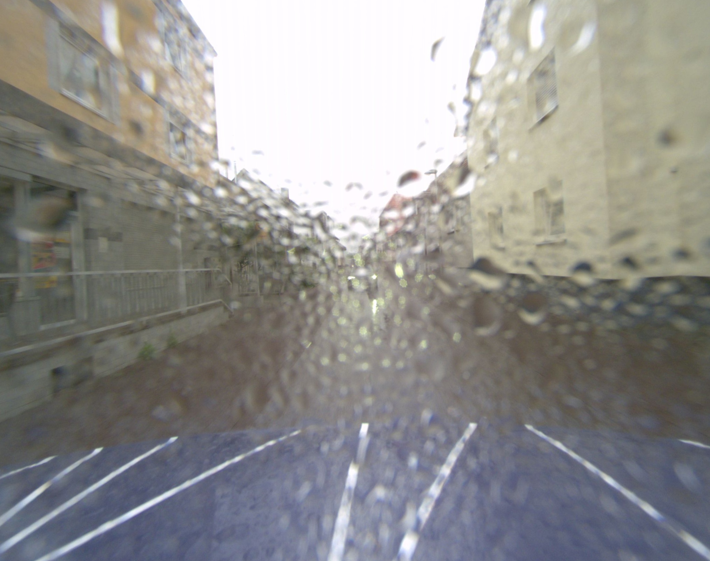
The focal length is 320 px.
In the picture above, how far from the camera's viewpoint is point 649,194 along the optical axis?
16.5ft

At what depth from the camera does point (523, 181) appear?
7888 millimetres

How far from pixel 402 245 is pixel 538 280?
82.7 ft

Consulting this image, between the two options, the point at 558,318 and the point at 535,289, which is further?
the point at 535,289

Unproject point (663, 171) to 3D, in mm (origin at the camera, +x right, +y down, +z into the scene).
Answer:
(5129, -1804, 5030)

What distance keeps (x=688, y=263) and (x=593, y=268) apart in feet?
4.19

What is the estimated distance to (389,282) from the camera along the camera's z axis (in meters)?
24.4

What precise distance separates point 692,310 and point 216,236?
12.6m

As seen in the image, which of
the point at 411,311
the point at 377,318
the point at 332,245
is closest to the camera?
the point at 377,318

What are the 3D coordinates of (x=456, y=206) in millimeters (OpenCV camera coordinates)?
(5053, -3651, 15467)

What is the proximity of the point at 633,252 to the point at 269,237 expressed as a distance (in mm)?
10353

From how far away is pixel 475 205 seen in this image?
11700 mm

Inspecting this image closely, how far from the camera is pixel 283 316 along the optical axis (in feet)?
33.8

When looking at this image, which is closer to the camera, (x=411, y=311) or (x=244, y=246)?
(x=411, y=311)

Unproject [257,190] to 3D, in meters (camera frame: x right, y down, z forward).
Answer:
(-10.38, -9.66, 34.27)

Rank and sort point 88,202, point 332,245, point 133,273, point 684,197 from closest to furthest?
point 684,197
point 88,202
point 133,273
point 332,245

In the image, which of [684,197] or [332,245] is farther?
[332,245]

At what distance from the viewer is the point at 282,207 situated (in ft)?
112

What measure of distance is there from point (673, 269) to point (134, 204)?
10771 millimetres

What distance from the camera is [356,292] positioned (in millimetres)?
17506

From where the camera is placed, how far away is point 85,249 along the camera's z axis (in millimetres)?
6198

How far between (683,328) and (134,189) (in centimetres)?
1051

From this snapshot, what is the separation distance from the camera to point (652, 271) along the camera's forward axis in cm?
511
